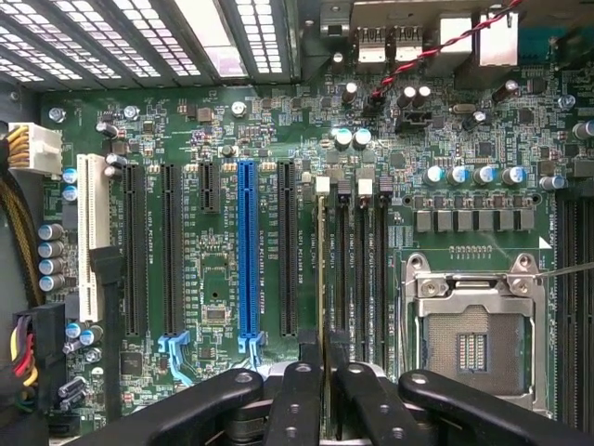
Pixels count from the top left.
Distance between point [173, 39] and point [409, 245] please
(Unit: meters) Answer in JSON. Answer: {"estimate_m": 0.146}
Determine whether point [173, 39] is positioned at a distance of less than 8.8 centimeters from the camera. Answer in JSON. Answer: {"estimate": false}
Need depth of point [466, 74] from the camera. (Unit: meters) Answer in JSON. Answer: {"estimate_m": 0.176}
